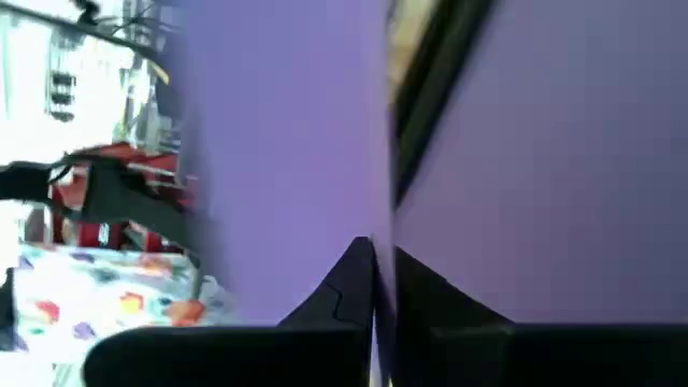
The surface at x=123, y=274 and the surface at x=655, y=271: which of them is farther from the lens?
A. the surface at x=655, y=271 B. the surface at x=123, y=274

B. the surface at x=123, y=274

The surface at x=436, y=147 and the surface at x=131, y=112: which of them is farther from the lens?
A. the surface at x=436, y=147 B. the surface at x=131, y=112

B. the surface at x=131, y=112

The surface at x=34, y=81 and the surface at x=643, y=101: which of them is farther from the lens?
A. the surface at x=643, y=101 B. the surface at x=34, y=81

B. the surface at x=34, y=81

Guess how far the surface at x=536, y=108 is from the lens.
A. 23 centimetres B. 6 centimetres C. 44 centimetres D. 11 centimetres

A. 23 centimetres

How far is the surface at x=34, y=81 from the surface at x=131, y=112?
A. 40 centimetres B. 152 centimetres C. 78 centimetres

C. 78 centimetres

So how far is the surface at x=436, y=147 from the surface at x=643, y=101?
A. 10 centimetres B. 7 centimetres C. 24 centimetres D. 16 centimetres

D. 16 centimetres

